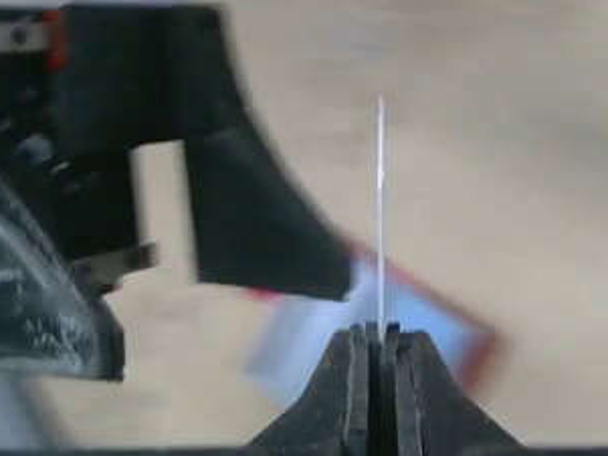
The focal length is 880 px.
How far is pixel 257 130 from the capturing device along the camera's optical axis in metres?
0.301

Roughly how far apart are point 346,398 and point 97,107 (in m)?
0.213

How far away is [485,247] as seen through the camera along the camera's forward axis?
1.541 feet

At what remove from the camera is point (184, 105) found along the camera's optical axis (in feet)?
1.030

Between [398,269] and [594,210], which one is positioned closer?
[594,210]

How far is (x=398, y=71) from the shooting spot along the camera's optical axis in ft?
1.845

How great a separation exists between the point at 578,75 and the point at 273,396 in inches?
10.61

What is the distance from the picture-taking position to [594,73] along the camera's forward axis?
17.60 inches

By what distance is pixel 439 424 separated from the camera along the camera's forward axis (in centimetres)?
9.6

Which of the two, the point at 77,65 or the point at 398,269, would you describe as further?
the point at 398,269

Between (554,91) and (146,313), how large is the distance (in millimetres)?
372

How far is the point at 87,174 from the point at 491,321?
0.771 feet

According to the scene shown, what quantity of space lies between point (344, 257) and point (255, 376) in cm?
32.0

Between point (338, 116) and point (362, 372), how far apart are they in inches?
19.23

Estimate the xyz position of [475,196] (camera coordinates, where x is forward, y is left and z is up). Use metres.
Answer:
(0.485, -0.097, 0.018)

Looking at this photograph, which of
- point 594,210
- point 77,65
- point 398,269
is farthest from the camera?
point 398,269

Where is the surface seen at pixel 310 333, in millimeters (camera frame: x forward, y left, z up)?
(551, -6, -64)

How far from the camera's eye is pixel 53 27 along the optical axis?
288 millimetres

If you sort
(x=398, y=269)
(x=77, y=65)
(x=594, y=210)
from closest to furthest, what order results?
(x=77, y=65), (x=594, y=210), (x=398, y=269)

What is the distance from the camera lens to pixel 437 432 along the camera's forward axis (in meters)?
0.093

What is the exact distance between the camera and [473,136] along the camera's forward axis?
0.499m

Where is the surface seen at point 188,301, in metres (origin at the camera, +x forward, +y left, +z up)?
(0.659, 0.081, -0.052)
